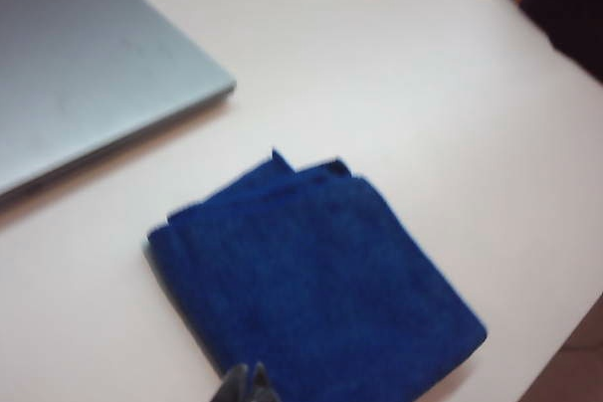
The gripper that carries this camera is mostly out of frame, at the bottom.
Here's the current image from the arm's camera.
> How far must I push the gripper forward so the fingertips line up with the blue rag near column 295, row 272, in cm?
15.3 cm
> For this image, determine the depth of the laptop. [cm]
30.5 cm
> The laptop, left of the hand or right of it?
Left
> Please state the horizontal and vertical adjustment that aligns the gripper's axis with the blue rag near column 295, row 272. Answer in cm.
Right by 0.9 cm, down by 8.9 cm
